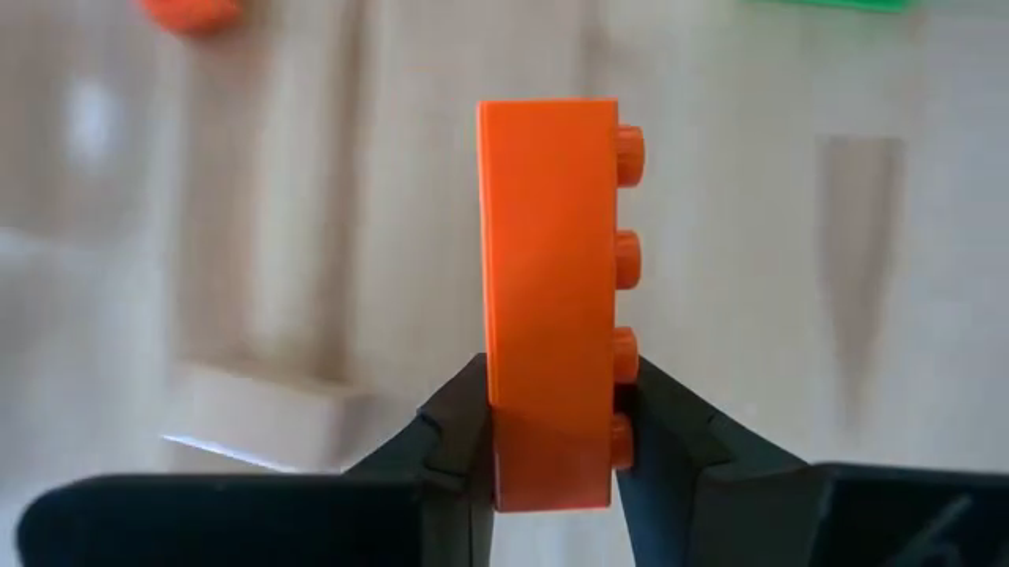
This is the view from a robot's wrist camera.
The distance from the camera to the red-orange block is 80 millimetres.
Side to side, the width of the red-orange block is about 21 millimetres.
